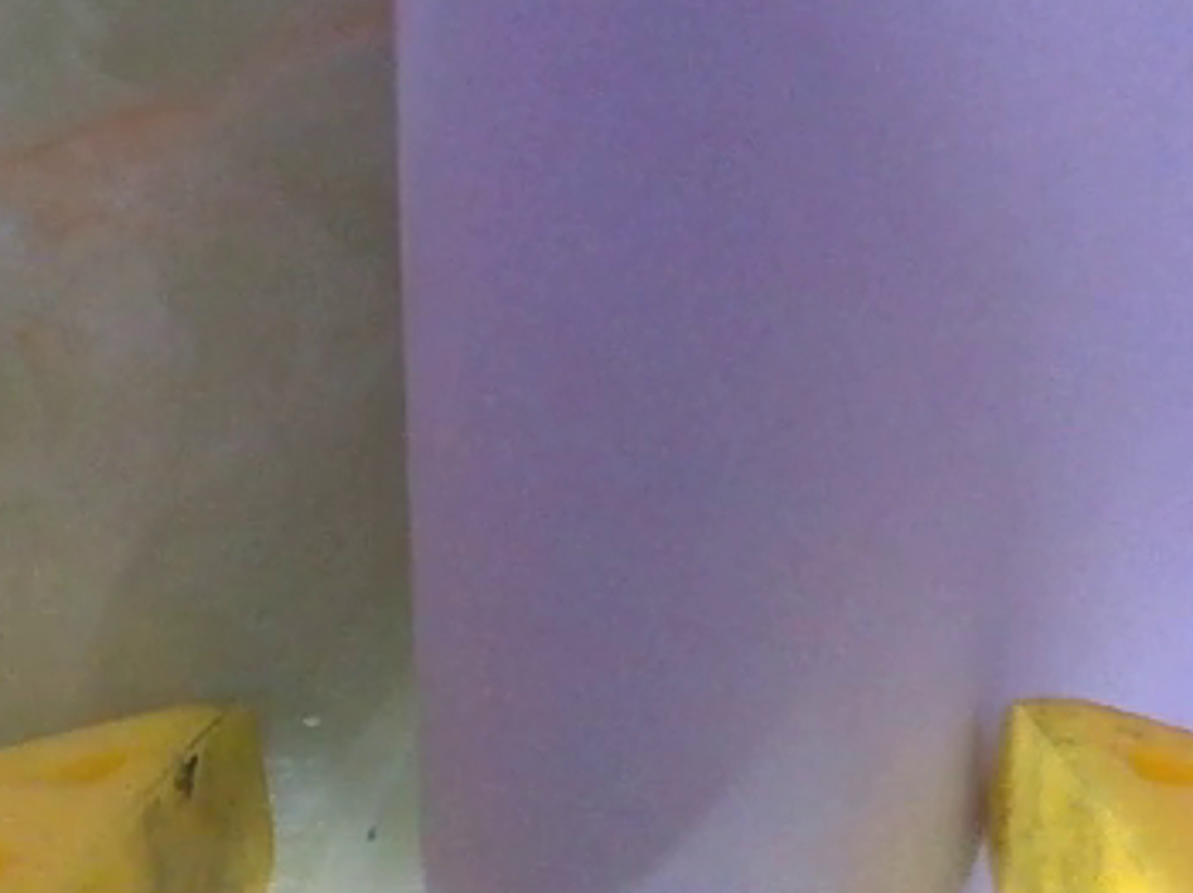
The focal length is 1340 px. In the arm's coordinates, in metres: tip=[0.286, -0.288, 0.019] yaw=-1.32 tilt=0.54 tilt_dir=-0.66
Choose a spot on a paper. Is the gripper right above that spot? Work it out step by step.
Paper: pixel (877, 127)
Spot straight below the gripper: (613, 674)
Gap right in the image ≈ 0.020 m
Gap up in the image ≈ 0.038 m
Image right, in the arm's axes = (cos(yaw), sin(yaw)) = (cos(-1.32), sin(-1.32)) = (0.248, -0.969)
Image up, in the arm's axes = (-sin(yaw), cos(yaw)) = (0.969, 0.248)
Move = gap right · image right + gap up · image up = 0.020 · (0.248, -0.969) + 0.038 · (0.969, 0.248) = (0.042, -0.010) m
New position = tip + move = (0.286, -0.288) + (0.042, -0.010) = (0.328, -0.298) m
Length of the move = √(0.042² + (-0.010)²) = 0.043 m
Lined up (within 0.02 m)? 0.043 ≥ 0.02, so no
